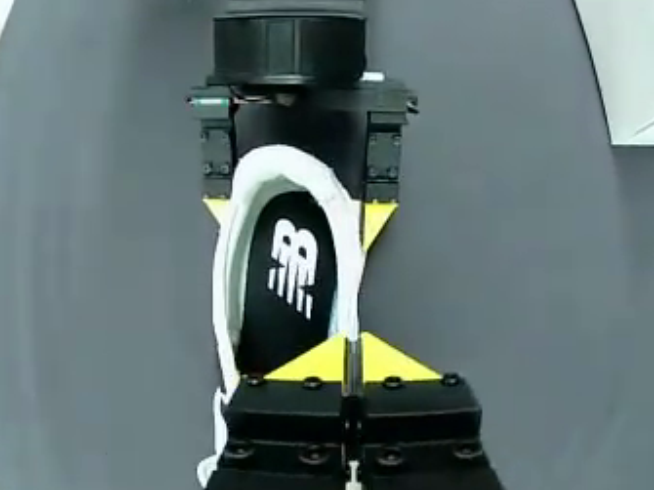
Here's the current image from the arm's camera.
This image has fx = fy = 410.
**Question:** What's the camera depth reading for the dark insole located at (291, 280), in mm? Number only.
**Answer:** 258

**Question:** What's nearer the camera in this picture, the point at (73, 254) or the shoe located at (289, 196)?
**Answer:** shoe located at (289, 196)

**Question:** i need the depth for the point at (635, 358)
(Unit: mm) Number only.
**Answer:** 265

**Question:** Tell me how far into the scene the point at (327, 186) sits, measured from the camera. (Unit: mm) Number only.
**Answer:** 197

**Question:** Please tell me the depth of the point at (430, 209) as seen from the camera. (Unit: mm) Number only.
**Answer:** 290

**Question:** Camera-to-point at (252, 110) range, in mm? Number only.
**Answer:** 308

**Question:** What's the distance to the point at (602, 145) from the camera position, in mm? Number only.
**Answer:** 279

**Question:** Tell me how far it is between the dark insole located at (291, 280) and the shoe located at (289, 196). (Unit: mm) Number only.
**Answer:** 53

